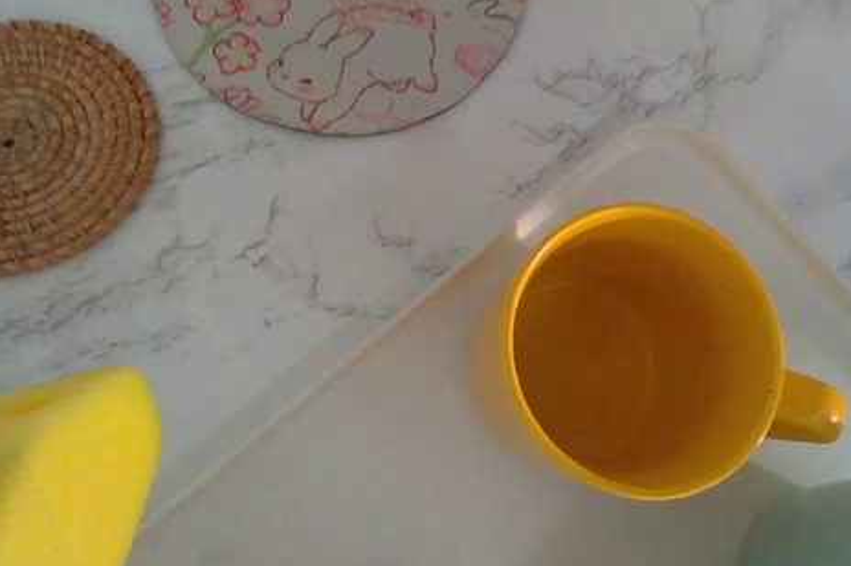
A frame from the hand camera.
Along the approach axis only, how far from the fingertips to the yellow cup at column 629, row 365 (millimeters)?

Estimated 145 mm.

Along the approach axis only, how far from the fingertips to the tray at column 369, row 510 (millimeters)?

Estimated 100 mm.

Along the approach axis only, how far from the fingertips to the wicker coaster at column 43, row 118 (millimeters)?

Estimated 191 mm.

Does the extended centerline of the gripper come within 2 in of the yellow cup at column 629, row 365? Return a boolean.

false

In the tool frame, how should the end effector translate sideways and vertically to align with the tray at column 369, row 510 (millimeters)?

To center the tray at column 369, row 510 on the tool axis, the gripper moves 55 mm to the left and 159 mm down.

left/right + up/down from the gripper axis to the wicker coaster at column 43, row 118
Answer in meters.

Move 0.193 m to the left and 0.044 m down.

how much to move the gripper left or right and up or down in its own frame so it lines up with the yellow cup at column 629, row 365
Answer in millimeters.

Aligning the claw with the yellow cup at column 629, row 365 in the tool frame takes 44 mm to the right and 129 mm down.

